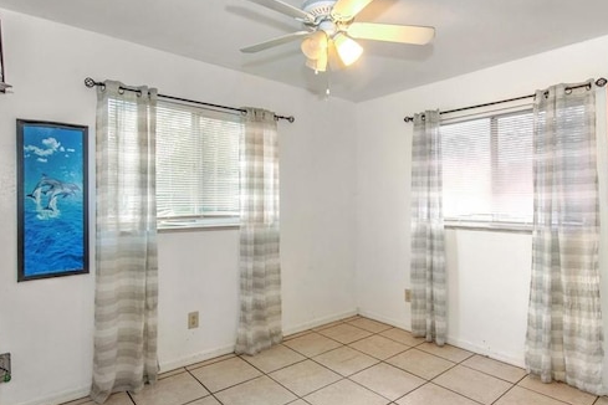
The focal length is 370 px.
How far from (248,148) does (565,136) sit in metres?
2.28

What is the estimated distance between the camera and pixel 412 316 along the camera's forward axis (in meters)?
3.29

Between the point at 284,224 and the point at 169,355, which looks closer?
the point at 169,355

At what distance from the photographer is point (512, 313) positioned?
9.09 feet

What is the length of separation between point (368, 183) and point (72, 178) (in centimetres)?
261

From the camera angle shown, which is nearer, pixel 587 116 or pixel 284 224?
pixel 587 116

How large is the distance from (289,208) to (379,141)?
1.18 metres

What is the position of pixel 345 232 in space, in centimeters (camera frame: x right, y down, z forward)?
(44, 33, 391)

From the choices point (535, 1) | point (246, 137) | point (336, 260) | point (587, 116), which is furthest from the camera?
point (336, 260)

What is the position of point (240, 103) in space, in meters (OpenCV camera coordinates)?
(-0.52, -0.81, 3.12)

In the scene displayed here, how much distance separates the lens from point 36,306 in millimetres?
2222

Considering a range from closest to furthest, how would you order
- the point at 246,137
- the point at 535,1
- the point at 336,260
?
the point at 535,1 < the point at 246,137 < the point at 336,260

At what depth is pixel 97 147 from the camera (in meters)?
2.41

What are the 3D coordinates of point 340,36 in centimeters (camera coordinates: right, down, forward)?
(17, -76, 173)

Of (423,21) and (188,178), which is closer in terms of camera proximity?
(423,21)

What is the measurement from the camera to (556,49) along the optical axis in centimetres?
258

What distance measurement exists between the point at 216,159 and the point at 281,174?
2.08 feet

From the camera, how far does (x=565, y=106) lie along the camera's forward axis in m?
2.46

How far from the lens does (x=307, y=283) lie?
358 centimetres

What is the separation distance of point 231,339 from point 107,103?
77.8 inches

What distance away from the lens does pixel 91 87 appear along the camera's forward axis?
8.00ft

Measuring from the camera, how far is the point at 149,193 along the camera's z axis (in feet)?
8.31

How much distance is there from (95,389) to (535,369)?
9.63ft
